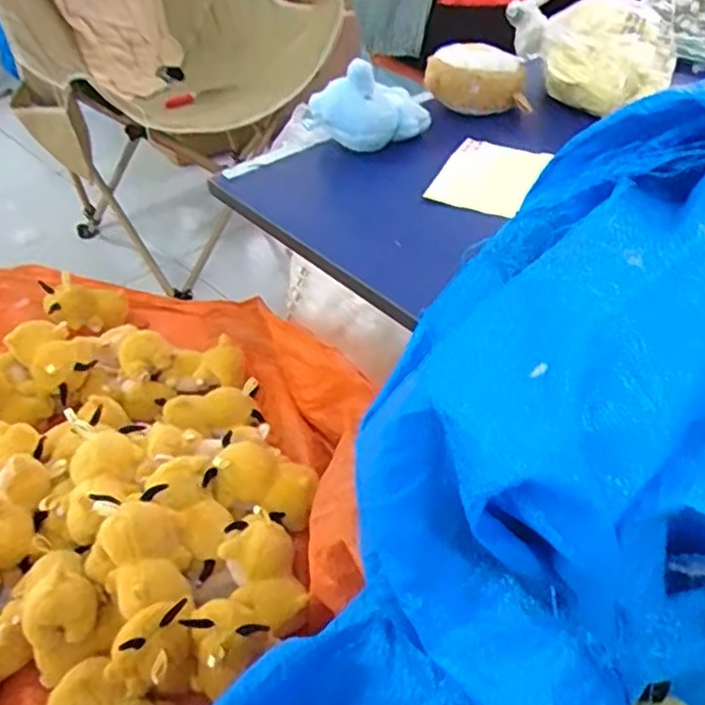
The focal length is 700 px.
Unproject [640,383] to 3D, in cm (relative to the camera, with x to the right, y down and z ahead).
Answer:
(12.1, 1.3, 29.3)

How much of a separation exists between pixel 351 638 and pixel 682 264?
15.88 inches

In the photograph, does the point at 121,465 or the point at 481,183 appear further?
the point at 121,465

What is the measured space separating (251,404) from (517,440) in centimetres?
84.3

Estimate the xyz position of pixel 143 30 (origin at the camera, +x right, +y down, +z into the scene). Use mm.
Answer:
(-449, -691, 1497)

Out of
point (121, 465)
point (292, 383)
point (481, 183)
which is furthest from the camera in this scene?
point (292, 383)

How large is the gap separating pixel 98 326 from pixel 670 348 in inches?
44.38

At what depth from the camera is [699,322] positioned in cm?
30.0

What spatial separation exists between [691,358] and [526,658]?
7.10 inches

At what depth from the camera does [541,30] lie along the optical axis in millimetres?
722

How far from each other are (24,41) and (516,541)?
1.44 metres

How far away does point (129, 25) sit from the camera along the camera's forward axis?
1501 millimetres

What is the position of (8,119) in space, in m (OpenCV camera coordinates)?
(-0.845, -0.574, 1.730)

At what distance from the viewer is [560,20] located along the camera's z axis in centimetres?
73.3

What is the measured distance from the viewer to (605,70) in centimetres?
66.9

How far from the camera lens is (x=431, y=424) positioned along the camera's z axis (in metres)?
0.35

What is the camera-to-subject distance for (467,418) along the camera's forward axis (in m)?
0.32

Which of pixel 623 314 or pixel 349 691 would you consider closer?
pixel 623 314

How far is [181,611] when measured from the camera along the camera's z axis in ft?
2.54

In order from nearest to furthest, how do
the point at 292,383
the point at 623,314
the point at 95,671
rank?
the point at 623,314 → the point at 95,671 → the point at 292,383

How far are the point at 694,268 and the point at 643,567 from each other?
5.42 inches

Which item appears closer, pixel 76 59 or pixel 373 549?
pixel 373 549

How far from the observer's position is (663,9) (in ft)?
2.77
